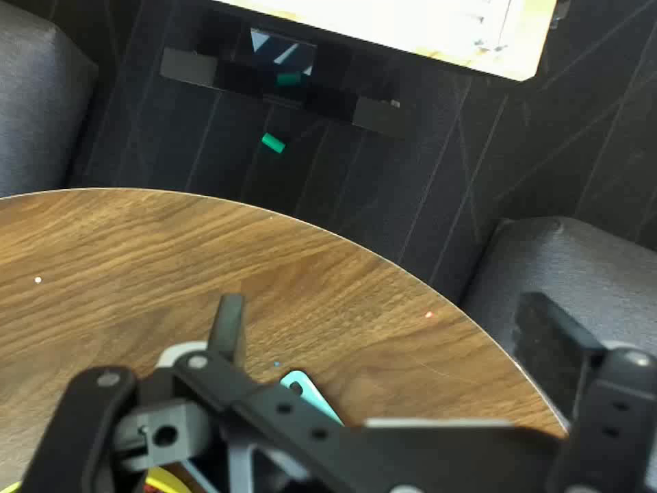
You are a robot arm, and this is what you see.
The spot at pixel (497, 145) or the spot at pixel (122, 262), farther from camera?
spot at pixel (497, 145)
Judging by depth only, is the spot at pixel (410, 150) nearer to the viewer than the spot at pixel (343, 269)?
no
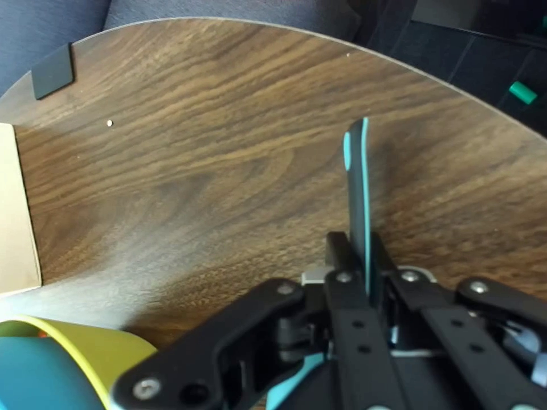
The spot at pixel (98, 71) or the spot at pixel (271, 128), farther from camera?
spot at pixel (98, 71)
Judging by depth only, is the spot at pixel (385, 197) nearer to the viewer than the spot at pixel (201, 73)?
yes
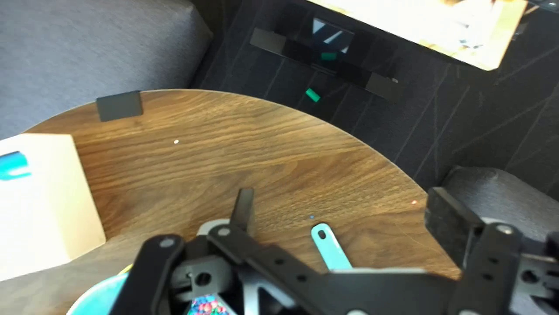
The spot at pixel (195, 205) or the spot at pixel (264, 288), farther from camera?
spot at pixel (195, 205)
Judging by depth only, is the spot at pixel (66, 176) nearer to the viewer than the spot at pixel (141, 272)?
no
